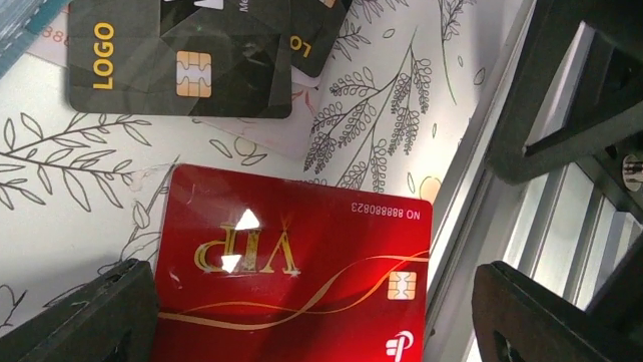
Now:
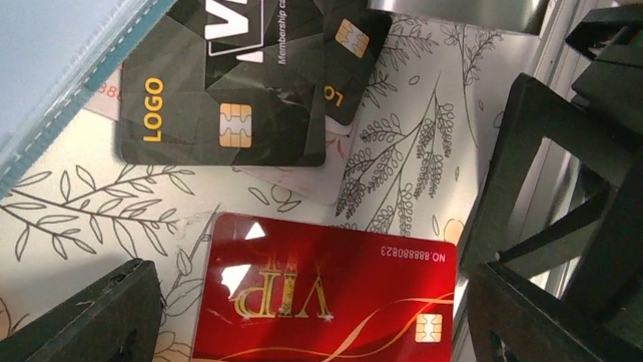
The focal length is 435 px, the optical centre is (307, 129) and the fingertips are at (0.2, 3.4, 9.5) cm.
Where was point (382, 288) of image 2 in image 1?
[353, 244]
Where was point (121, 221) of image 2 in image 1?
[72, 171]
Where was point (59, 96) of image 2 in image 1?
out of view
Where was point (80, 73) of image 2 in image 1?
[13, 9]
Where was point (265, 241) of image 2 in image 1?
[228, 195]
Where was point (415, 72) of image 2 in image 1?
[389, 25]
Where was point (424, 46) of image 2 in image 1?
out of view
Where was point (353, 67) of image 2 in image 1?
[322, 17]
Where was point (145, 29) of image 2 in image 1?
out of view
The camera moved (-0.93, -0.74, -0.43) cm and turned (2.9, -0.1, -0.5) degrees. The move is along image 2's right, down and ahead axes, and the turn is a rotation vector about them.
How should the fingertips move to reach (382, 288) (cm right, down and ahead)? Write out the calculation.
Match in image 1: (353, 244)
Lens distortion: small
With the camera's turn undone = (353, 244) rotated by (-2.9, 0.1, 0.5) degrees = (353, 268)
Disparity in x = 353 - 382 = -29 px
Pixels from centre = 353 - 307 = 46 px
Depth = (focal length * move right - pixels from centre * move ahead) / disparity = (435 * (-0.93) - 46 * (-0.43)) / (-29) = (-404.55 - (-19.78)) / (-29) = -384.77 / (-29) = 13.3 cm
Right of the camera = (x - centre x) * depth / focal length = (382 - 307) * 13.3 / 435 = 2.3 cm
Down from the camera = (y - centre y) * depth / focal length = (288 - 129) * 13.3 / 435 = 4.9 cm
From the fingertips = (right, down, depth) - fingertips = (2.3, 4.9, 13.3) - (0.2, 3.4, 9.5) = (2.1, 1.5, 3.8) cm
Would the fingertips close on that exact spot? no
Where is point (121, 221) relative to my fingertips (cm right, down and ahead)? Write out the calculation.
Match in image 1: (72, 171)
Lens distortion: small
With the camera's turn undone = (72, 171) rotated by (-2.9, 0.1, 0.5) degrees = (71, 191)
Disparity in x = 71 - 121 = -50 px
Pixels from centre = 71 - 307 = -236 px
Depth = (focal length * move right - pixels from centre * move ahead) / disparity = (435 * (-0.93) - (-236) * (-0.43)) / (-50) = (-404.55 - 101.48) / (-50) = -506.03 / (-50) = 10.1 cm
Right of the camera = (x - centre x) * depth / focal length = (121 - 307) * 10.1 / 435 = -4.3 cm
Down from the camera = (y - centre y) * depth / focal length = (221 - 129) * 10.1 / 435 = 2.1 cm
From the fingertips = (right, down, depth) - fingertips = (-4.3, 2.1, 10.1) - (0.2, 3.4, 9.5) = (-4.5, -1.3, 0.6) cm
Would the fingertips close on that exact spot? maybe
